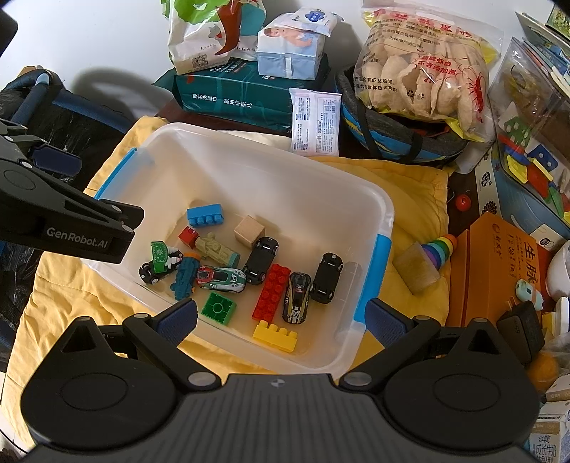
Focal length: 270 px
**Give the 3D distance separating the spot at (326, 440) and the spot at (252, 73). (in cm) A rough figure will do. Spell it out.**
fifty-one centimetres

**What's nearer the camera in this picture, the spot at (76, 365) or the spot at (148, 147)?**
the spot at (76, 365)

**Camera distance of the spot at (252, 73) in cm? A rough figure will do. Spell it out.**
forty-one centimetres

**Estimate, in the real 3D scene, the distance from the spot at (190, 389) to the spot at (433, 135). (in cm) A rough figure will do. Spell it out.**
forty-four centimetres

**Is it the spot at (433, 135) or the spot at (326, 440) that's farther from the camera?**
the spot at (433, 135)

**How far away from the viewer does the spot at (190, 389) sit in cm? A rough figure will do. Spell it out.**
five centimetres

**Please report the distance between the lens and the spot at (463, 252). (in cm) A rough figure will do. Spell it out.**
thirty-four centimetres

